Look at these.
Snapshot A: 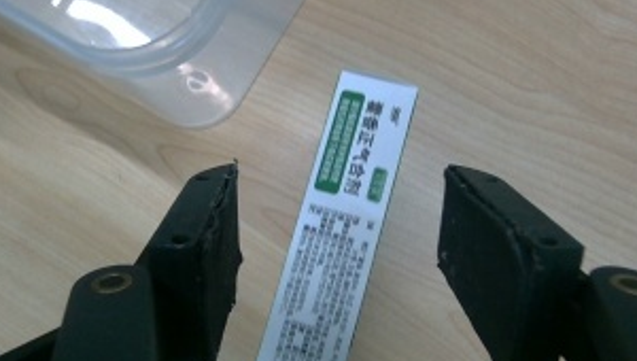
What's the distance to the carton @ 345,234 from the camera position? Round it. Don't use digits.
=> Fifteen centimetres
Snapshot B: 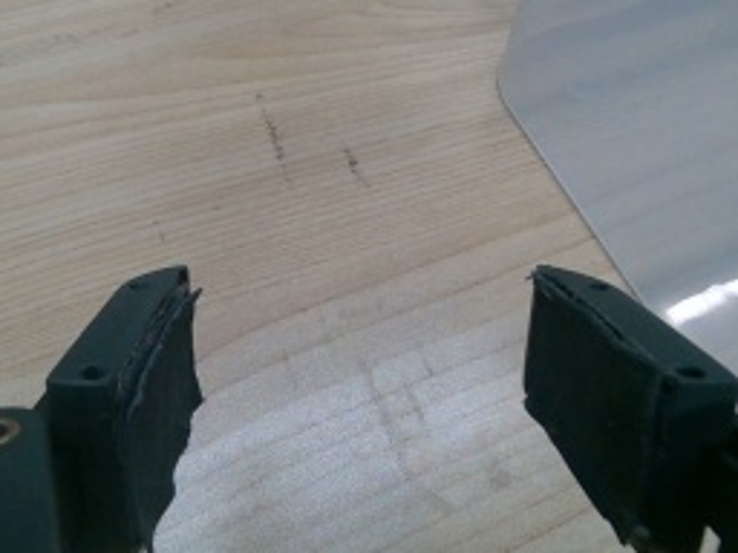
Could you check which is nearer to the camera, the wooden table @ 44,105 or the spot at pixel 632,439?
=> The spot at pixel 632,439
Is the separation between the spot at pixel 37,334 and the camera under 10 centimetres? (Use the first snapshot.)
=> Nope
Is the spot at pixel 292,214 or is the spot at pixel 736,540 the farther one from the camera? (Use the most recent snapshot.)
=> The spot at pixel 292,214
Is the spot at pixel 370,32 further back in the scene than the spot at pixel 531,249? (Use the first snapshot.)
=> Yep
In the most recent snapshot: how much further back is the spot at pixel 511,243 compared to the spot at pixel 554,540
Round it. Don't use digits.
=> Four centimetres
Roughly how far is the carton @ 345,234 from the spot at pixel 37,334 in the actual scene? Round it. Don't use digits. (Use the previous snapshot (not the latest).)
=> Nineteen centimetres
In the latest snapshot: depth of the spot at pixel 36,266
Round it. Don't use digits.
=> Eighteen centimetres
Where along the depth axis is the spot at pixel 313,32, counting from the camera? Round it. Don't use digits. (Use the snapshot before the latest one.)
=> Twenty-six centimetres
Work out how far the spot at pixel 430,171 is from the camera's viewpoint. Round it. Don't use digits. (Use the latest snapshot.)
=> Twenty centimetres
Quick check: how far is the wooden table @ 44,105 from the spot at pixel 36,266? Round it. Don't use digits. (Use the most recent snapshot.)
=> Six centimetres
